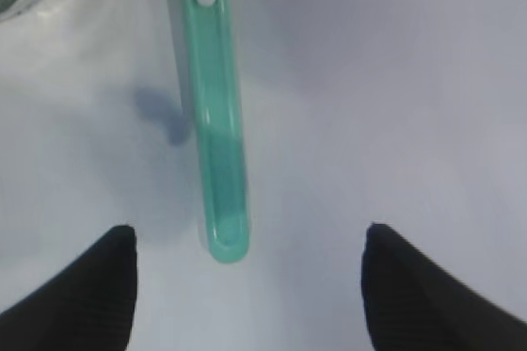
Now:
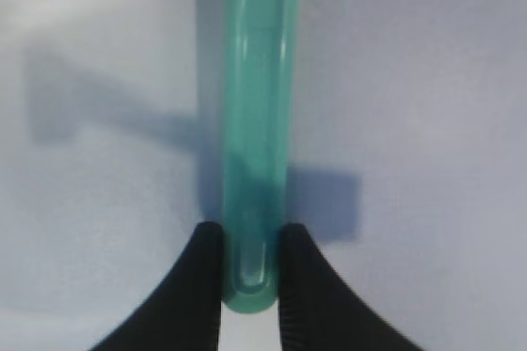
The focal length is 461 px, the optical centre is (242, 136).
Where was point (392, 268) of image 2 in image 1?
[326, 220]
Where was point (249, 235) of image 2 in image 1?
[222, 198]
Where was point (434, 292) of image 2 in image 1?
[357, 236]
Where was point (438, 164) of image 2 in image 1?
[350, 141]
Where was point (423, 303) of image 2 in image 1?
[350, 246]
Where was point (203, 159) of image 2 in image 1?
[186, 145]
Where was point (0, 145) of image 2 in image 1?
[37, 141]
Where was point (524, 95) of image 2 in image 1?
[402, 90]
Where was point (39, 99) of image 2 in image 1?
[67, 106]
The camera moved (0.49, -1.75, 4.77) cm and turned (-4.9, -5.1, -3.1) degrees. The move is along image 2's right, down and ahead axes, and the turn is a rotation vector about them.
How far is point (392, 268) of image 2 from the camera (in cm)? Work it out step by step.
Same point in image 1: (326, 220)
Lens distortion: small
Without the rotation = (326, 220) rotated by (4.9, 5.1, 3.1) degrees = (364, 187)
Shift in y = 187 − 268 = -81 px
Pixels from centre = 187 − 136 = 51 px
Depth = (focal length × move down − pixels from centre × move ahead) ÷ shift = (461 × (-1.75) − 51 × 4.77) ÷ (-81) = (-806.75 − 243.27) ÷ (-81) = -1050.02 ÷ (-81) = 13.0 cm
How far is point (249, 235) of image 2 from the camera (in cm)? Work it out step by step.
Same point in image 1: (222, 198)
Lens distortion: small
Without the rotation = (222, 198) rotated by (4.9, 5.1, 3.1) degrees = (261, 158)
Shift in y = 158 − 235 = -77 px
Pixels from centre = 158 − 136 = 22 px
Depth = (focal length × move down − pixels from centre × move ahead) ÷ shift = (461 × (-1.75) − 22 × 4.77) ÷ (-77) = (-806.75 − 104.94) ÷ (-77) = -911.69 ÷ (-77) = 11.8 cm
